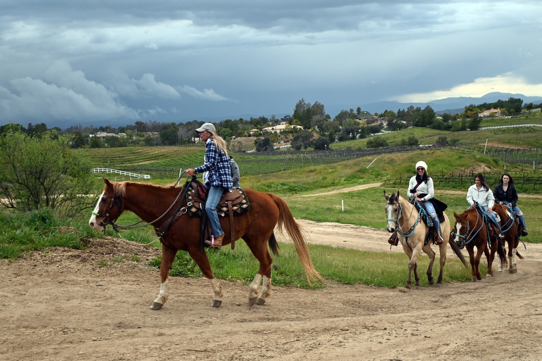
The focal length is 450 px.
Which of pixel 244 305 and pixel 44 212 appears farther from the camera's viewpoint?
pixel 44 212

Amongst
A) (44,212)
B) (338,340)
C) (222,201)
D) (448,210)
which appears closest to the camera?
(338,340)

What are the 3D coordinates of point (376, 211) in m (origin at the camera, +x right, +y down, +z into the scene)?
(6.91, 2.02, 29.45)

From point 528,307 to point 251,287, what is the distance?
206 inches

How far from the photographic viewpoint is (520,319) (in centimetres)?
753

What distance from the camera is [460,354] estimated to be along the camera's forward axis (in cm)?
591

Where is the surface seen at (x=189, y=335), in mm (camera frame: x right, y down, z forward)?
(-1187, 2256, 6559)

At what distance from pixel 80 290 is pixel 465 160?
49941mm

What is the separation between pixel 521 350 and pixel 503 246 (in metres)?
9.19

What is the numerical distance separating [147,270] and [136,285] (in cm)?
108

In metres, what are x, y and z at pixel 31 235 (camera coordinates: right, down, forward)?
(-5.69, 1.32, 10.69)

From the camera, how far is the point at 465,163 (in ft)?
165

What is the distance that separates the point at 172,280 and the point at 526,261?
12.7m

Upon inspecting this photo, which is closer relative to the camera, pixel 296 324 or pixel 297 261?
pixel 296 324

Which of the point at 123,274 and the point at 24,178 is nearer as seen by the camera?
the point at 123,274

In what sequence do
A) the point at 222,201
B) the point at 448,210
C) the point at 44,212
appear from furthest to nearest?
the point at 448,210, the point at 44,212, the point at 222,201

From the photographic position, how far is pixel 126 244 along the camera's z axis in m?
11.7

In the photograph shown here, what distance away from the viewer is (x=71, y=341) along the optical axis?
20.5 feet

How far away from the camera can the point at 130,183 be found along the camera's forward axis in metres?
8.17

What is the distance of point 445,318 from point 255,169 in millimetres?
65500

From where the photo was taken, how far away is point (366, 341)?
21.2ft

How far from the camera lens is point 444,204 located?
1220cm

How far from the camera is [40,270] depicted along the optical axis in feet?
30.8
